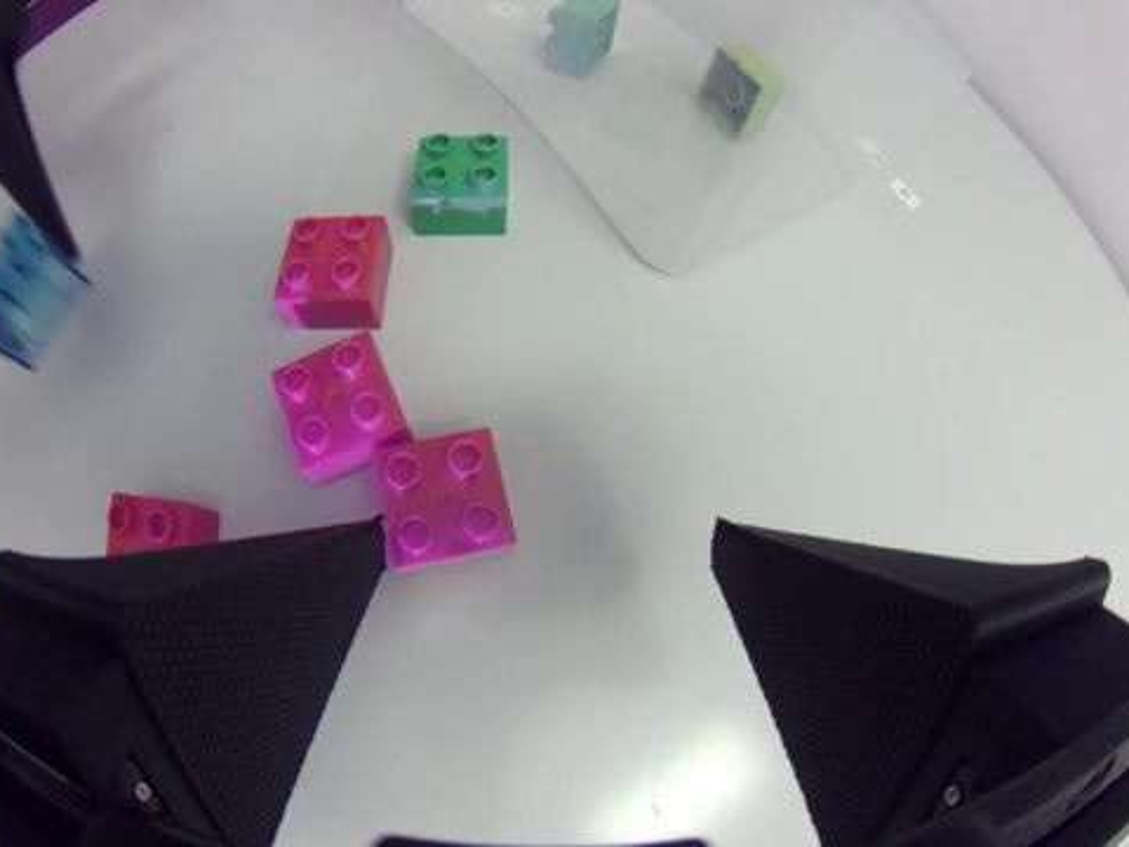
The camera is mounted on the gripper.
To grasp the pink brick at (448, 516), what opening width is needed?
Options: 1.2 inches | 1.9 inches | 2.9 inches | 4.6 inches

1.2 inches

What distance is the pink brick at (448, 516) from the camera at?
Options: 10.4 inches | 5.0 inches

5.0 inches

